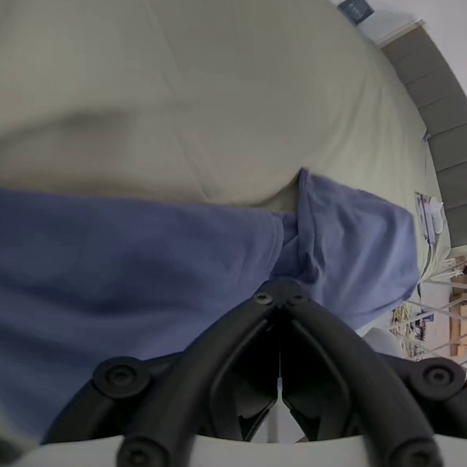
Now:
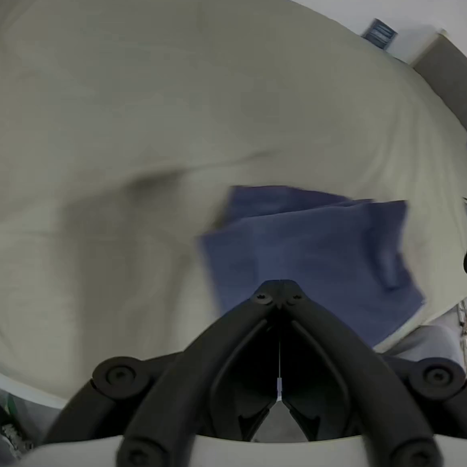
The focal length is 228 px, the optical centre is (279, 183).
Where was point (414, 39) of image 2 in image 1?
[390, 22]
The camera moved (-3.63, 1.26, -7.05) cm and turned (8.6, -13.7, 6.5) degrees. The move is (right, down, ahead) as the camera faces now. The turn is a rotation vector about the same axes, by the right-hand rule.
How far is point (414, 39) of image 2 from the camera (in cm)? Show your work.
Same point in image 1: (390, 22)
Lens distortion: too large to triangulate
Estimated depth ≈ 100.6 cm
